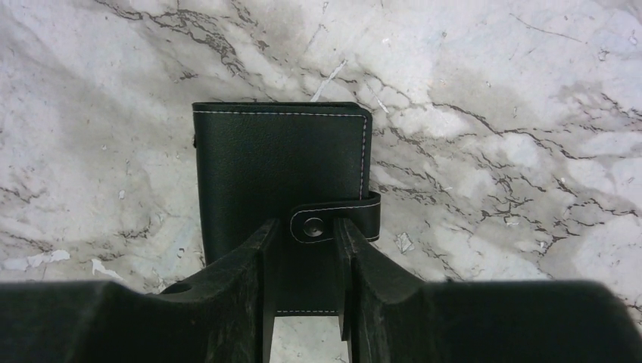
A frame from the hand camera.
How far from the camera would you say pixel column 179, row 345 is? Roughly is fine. 5 centimeters or so.
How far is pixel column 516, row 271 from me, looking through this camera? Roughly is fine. Close to 17 centimeters.
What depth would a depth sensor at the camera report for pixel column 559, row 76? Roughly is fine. About 15 centimeters from the camera.
